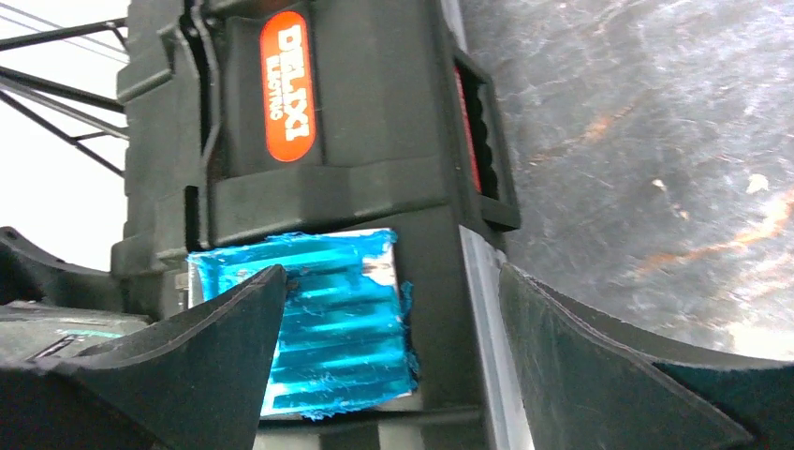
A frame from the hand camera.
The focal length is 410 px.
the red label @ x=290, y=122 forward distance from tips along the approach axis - 3 in.
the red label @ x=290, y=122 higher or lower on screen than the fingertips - Higher.
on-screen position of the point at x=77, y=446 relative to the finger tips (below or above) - Below.
